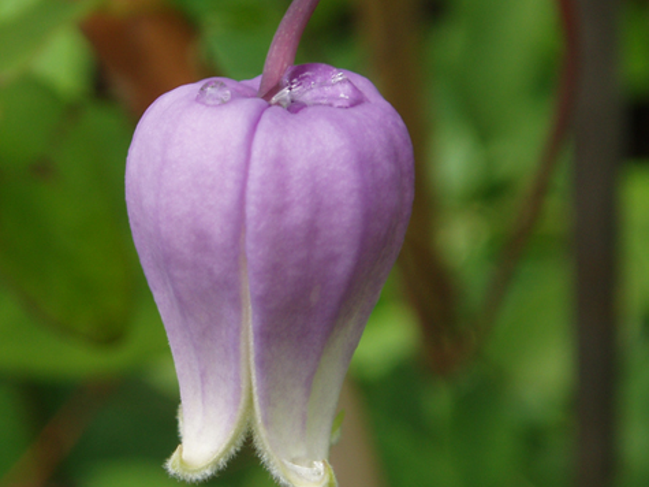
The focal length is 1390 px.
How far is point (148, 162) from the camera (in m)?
0.080
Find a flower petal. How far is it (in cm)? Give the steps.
Position in the image: (320, 263)
Edge pixels: (287, 484), (349, 74)
Size in pixels = √((349 − 287)² + (484 − 74)²) = 415 px
True size ≈ 2.4 cm
Depth = focal length × true size ÷ size in pixels = 1390 × 2.4 ÷ 415 = 8.0 cm
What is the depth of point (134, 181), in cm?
8.1
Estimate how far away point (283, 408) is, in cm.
8.7
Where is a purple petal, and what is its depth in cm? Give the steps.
Position in the image: (197, 255)
Edge pixels: (189, 85), (208, 474)
Size in pixels = √((208 − 189)² + (474 − 85)²) = 389 px
True size ≈ 2.3 cm
Depth = focal length × true size ÷ size in pixels = 1390 × 2.3 ÷ 389 = 8.2 cm
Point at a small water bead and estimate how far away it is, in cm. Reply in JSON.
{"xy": [317, 89], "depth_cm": 8.1}
